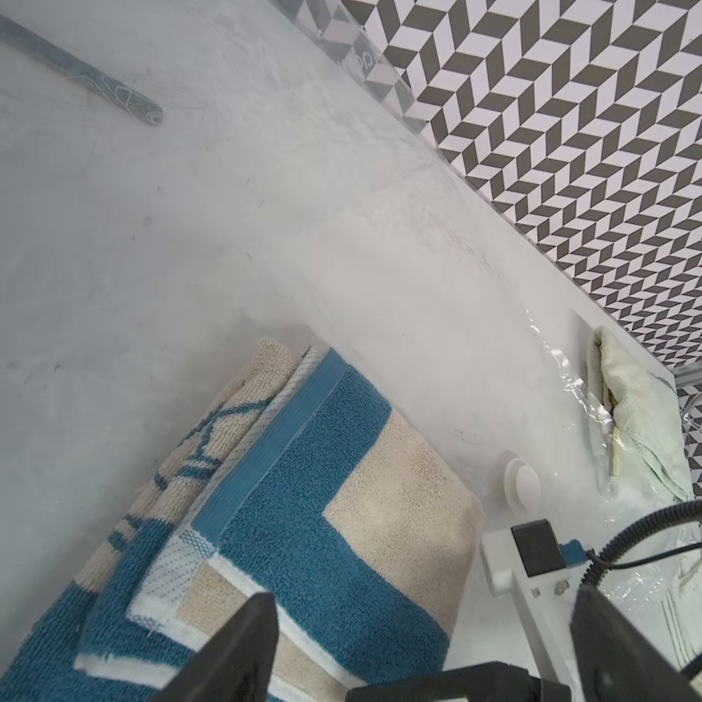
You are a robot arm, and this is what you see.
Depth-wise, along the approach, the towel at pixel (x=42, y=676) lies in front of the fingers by 0.02 metres.
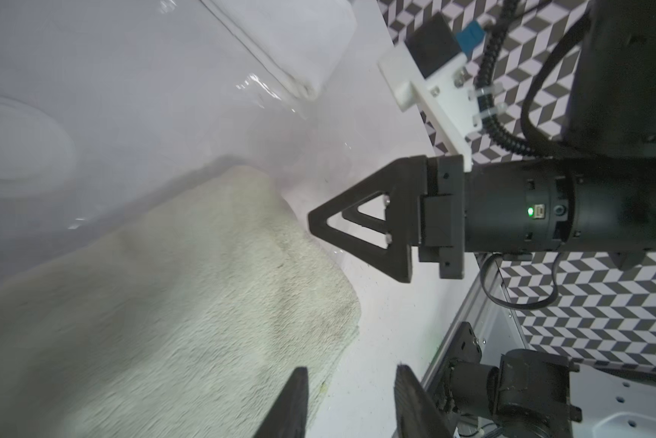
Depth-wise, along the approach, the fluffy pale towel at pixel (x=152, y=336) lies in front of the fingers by 0.04 metres.
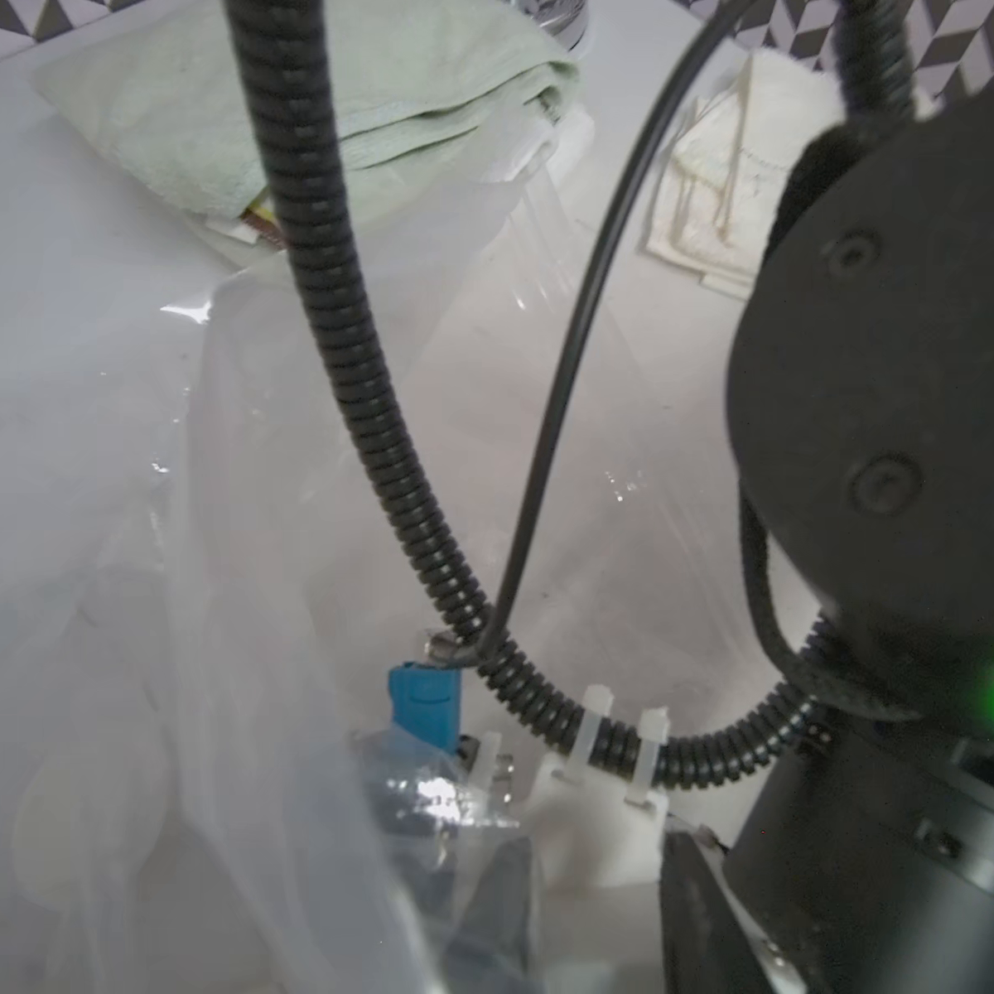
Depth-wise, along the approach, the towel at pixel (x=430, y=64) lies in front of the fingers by 0.27 metres.
